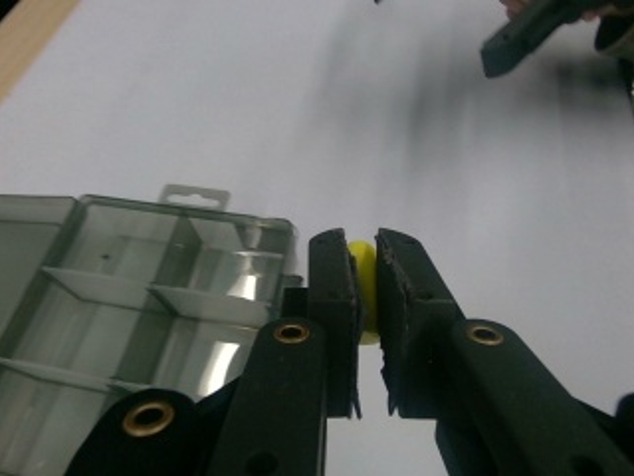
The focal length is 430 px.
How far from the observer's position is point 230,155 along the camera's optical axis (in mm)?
319

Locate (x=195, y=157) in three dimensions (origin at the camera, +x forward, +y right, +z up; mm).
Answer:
(321, -90, 60)

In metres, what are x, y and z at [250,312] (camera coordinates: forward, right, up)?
(0.225, -0.034, -0.039)

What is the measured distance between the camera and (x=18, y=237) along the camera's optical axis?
282mm

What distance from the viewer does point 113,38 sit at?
398 millimetres

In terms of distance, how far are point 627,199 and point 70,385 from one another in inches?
14.26

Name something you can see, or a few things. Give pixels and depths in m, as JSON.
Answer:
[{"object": "box", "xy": [102, 306], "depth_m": 0.262}]

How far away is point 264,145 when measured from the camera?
1.058 feet

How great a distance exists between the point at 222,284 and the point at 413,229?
126 mm

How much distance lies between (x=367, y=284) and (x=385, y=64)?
311mm

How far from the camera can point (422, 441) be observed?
8.52 inches

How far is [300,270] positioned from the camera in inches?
10.42

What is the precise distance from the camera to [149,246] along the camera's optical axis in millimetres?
280

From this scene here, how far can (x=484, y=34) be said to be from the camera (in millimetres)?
373

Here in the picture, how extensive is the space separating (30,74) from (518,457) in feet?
1.52

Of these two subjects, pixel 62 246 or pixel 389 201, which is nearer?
pixel 62 246

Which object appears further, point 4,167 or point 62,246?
point 4,167

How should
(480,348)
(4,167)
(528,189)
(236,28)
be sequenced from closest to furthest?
(480,348), (528,189), (4,167), (236,28)
